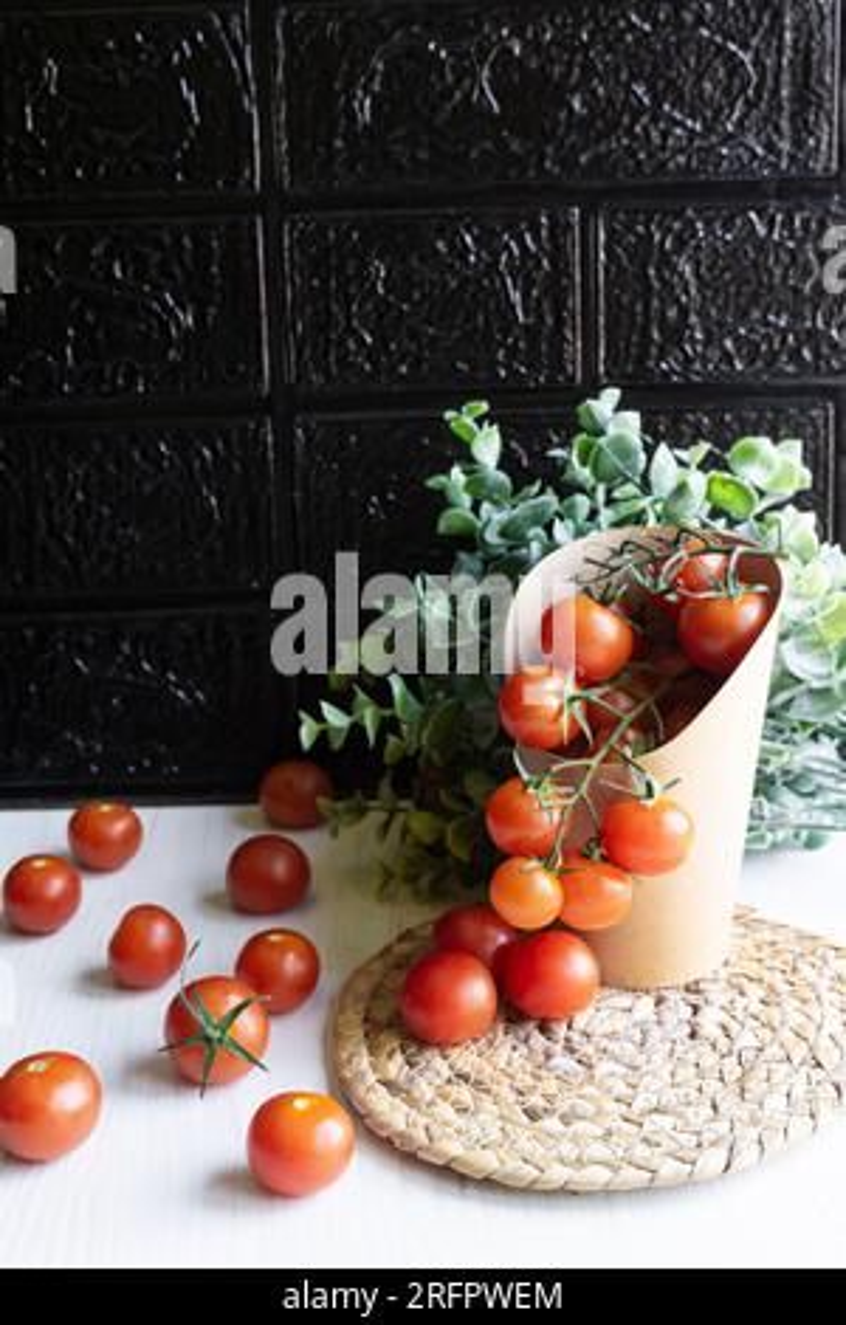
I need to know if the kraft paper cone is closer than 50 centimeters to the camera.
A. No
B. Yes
A
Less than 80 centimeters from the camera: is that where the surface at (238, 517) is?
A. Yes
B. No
B
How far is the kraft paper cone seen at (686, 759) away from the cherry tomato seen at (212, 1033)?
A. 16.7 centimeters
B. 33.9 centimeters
A
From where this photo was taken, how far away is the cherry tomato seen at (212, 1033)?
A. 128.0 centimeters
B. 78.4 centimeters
B
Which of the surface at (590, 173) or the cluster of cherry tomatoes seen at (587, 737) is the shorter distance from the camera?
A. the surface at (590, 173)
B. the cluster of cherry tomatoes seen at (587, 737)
B
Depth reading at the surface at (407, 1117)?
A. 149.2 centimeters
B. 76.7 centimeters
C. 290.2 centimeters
B
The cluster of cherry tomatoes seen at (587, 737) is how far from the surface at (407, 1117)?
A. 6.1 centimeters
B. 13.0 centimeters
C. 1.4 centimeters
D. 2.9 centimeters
B
